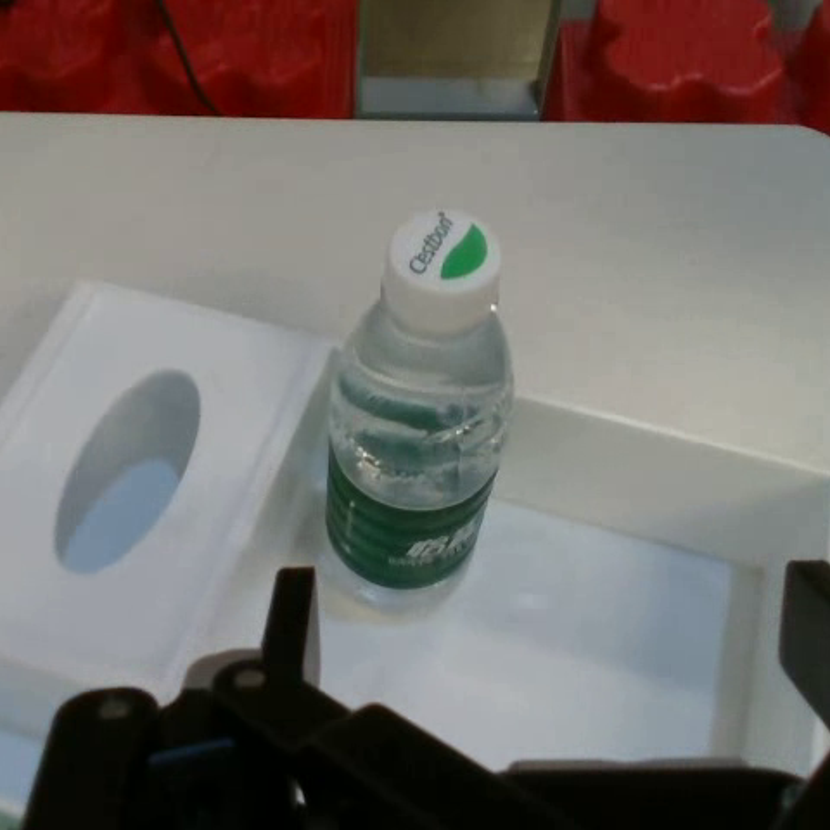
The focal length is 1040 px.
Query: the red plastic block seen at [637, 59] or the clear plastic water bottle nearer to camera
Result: The clear plastic water bottle is nearer the lens.
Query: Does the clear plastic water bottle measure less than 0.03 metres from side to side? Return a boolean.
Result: False
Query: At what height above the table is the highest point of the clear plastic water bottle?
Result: It reaches 0.193 metres.
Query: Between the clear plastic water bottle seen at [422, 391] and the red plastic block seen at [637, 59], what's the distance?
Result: approx 0.480 metres
